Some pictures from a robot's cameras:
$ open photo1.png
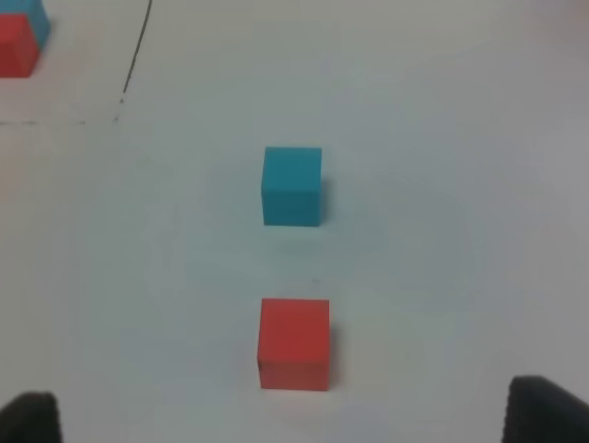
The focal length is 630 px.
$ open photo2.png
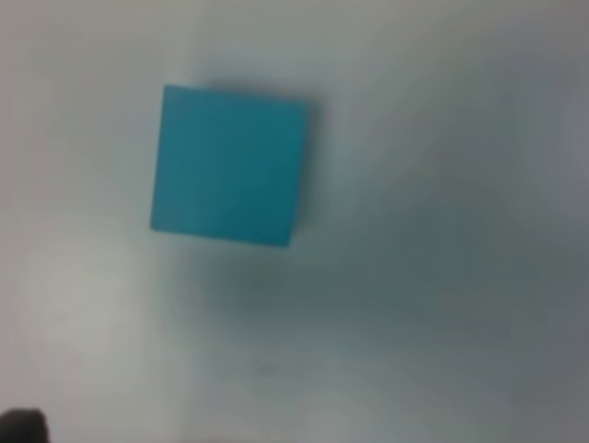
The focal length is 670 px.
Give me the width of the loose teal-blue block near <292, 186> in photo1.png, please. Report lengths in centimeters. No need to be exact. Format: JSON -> {"result_cm": 4}
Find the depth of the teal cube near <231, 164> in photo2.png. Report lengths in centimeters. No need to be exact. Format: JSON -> {"result_cm": 18}
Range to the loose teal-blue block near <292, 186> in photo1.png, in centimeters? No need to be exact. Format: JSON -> {"result_cm": 43}
